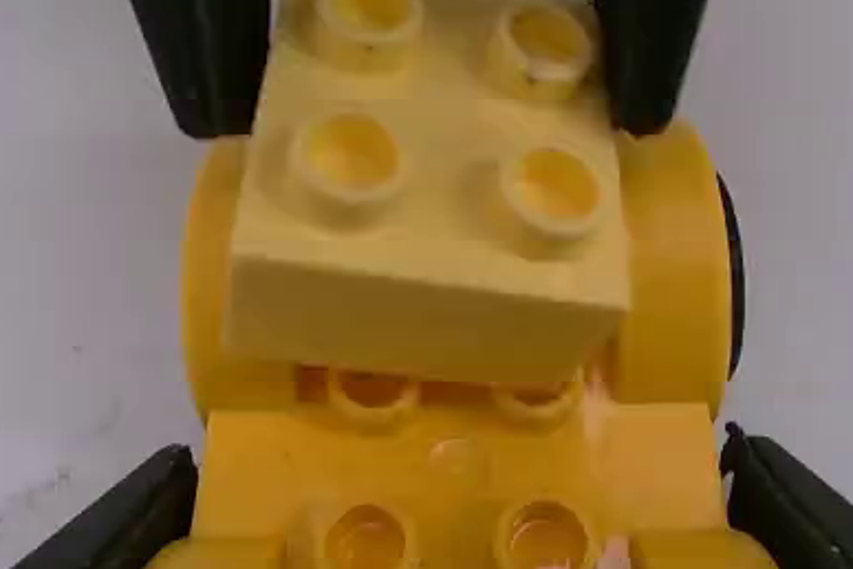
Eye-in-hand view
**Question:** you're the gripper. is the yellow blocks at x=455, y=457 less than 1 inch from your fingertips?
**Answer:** Yes

